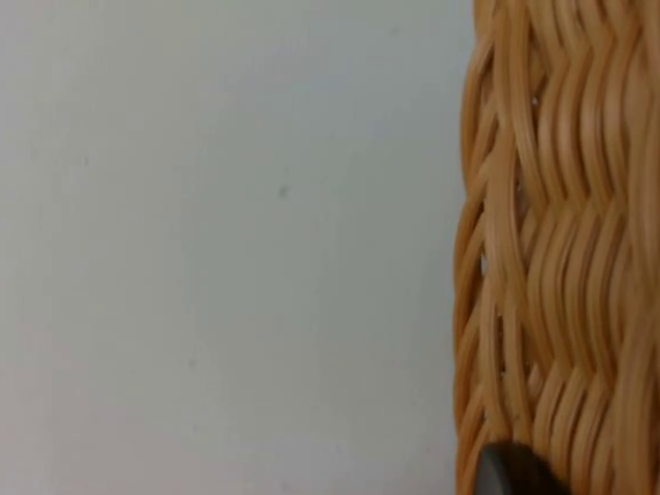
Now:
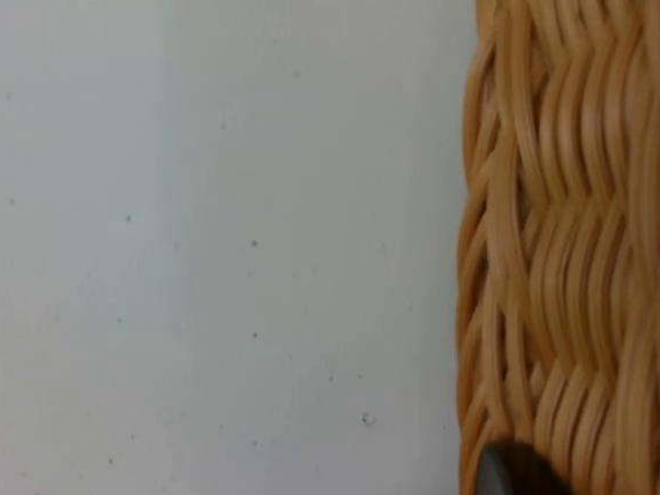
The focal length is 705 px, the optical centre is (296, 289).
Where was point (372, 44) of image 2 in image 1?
[263, 227]
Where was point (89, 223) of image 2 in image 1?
[62, 363]
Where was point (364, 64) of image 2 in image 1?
[258, 241]
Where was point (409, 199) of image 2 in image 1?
[295, 331]
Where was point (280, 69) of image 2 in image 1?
[198, 249]
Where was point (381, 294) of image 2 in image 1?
[277, 401]
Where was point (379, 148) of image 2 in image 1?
[271, 297]
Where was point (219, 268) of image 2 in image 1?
[156, 389]
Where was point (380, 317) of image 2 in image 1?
[276, 418]
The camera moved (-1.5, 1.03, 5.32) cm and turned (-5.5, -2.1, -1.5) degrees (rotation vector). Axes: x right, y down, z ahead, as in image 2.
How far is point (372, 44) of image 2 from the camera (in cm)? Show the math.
In image 1: (263, 227)
Lens distortion: small
Without the rotation = (263, 227) rotated by (5.5, 2.1, 1.5) degrees = (291, 158)
Shift in y = 158 - 44 = 114 px
Pixels from centre = 158 - 289 = -131 px
Depth = (focal length * move down - pixels from centre * move ahead) / shift = (705 * 1.03 - (-131) * 5.32) / 114 = (726.15 - (-696.92)) / 114 = 1423.07 / 114 = 12.5 cm
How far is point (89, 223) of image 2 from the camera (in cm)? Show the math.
In image 1: (62, 363)
Lens distortion: small
Without the rotation = (62, 363) rotated by (5.5, 2.1, 1.5) degrees = (91, 289)
Shift in y = 289 - 223 = 66 px
Pixels from centre = 289 - 289 = 0 px
Depth = (focal length * move down - pixels from centre * move ahead) / shift = (705 * 1.03 - 0 * 5.32) / 66 = (726.15 - 0) / 66 = 726.15 / 66 = 11.0 cm
